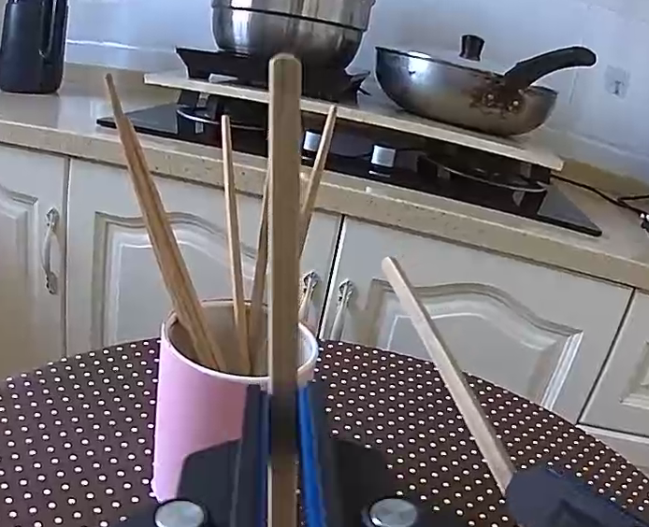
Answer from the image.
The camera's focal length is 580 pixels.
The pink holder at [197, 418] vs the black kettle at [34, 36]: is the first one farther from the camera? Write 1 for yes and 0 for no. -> 0
